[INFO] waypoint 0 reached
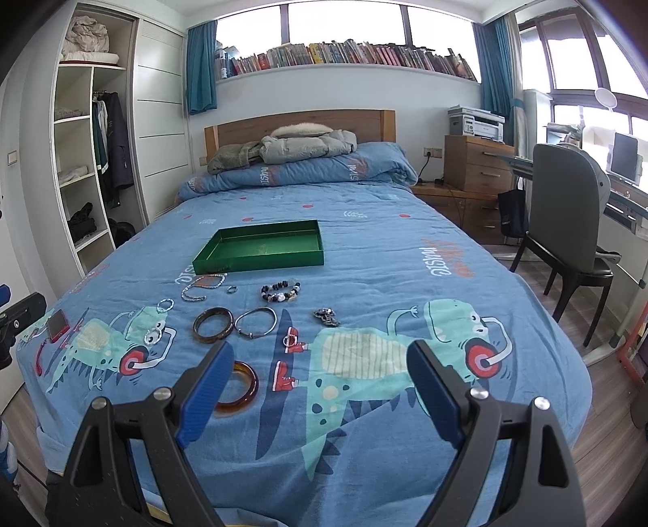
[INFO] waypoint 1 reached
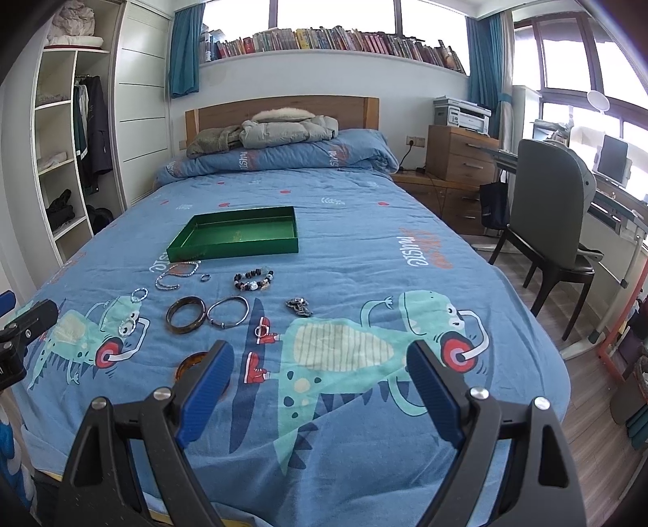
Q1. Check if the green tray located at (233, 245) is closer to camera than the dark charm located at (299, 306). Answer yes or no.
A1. No.

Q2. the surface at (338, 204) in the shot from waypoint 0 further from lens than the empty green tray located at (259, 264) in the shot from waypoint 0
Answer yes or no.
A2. Yes.

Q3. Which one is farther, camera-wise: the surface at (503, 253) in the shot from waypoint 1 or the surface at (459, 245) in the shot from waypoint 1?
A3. The surface at (503, 253) in the shot from waypoint 1 is the farther one.

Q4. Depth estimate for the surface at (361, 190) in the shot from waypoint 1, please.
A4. It's roughly 1.014 m from the lens.

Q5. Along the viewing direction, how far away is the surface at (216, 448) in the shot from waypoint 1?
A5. It's roughly 0.206 m from the lens.

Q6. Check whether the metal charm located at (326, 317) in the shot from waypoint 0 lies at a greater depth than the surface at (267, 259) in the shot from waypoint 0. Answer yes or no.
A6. No.

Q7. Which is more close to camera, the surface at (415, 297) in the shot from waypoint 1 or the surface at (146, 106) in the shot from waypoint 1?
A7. That would be the surface at (415, 297) in the shot from waypoint 1.

